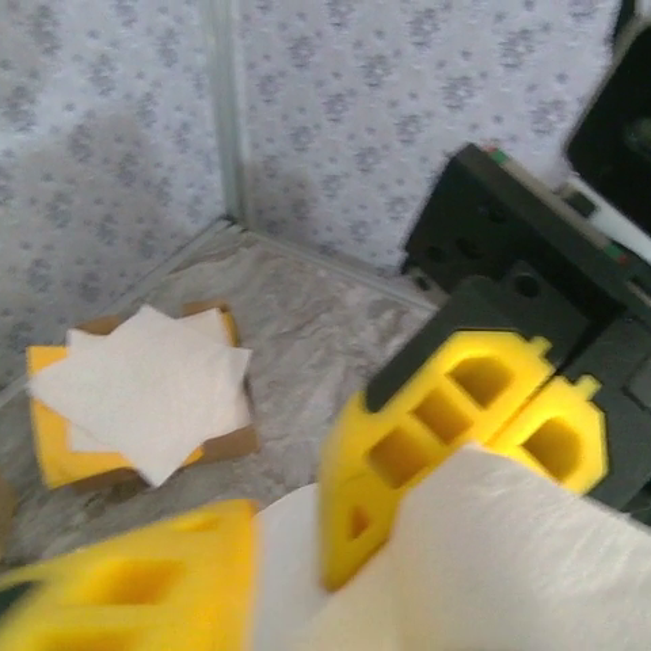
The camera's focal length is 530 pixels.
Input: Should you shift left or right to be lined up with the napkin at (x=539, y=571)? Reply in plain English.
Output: For the napkin at (x=539, y=571), it's right.
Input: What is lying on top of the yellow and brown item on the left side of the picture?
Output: White napkins
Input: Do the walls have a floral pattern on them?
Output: Yes, the walls are covered in a floral pattern.
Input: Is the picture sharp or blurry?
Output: The picture is rather blurry, especially in the parts closest to the camera.
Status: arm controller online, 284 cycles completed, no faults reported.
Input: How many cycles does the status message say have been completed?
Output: The status message says 284 cycles have been completed.
